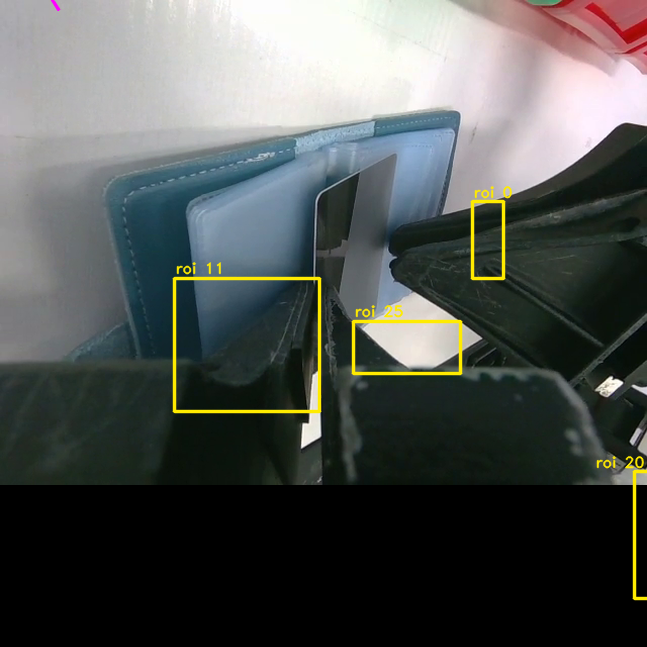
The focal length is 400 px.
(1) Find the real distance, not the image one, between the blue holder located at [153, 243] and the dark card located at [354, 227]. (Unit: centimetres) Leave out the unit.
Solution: 7.5
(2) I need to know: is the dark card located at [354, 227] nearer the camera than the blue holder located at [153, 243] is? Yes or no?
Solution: no
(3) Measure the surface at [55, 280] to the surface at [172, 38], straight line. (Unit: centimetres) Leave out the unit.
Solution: 6.6
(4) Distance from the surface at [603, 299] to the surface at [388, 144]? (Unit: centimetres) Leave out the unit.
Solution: 10.0
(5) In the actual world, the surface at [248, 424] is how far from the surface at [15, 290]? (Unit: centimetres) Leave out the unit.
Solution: 7.5
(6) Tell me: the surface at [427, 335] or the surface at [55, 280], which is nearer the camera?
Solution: surface at [55, 280]
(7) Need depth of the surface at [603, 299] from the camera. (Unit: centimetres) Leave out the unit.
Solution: 14.8
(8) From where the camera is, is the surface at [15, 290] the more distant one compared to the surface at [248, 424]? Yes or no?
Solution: yes
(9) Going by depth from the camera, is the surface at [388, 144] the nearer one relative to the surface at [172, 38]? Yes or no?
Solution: no
